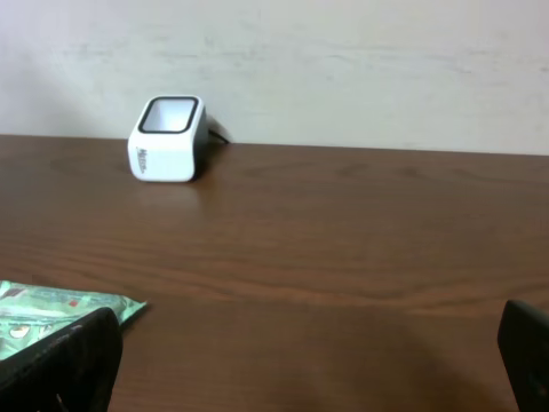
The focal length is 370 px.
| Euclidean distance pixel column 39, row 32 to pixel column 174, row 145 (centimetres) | 32 |
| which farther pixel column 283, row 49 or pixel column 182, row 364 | pixel column 283, row 49 |
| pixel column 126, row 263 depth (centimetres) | 38 |
